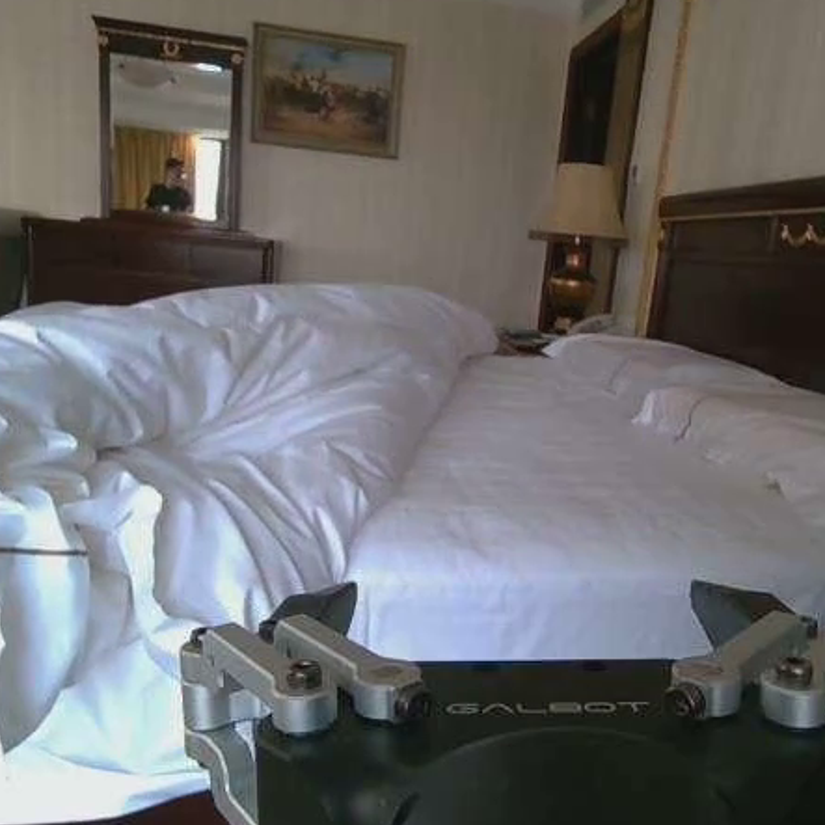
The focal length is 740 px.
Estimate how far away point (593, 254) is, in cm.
327.7
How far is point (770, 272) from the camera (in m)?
2.044
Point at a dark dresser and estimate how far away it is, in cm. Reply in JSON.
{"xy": [92, 261], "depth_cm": 351.0}
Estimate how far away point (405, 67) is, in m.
3.996
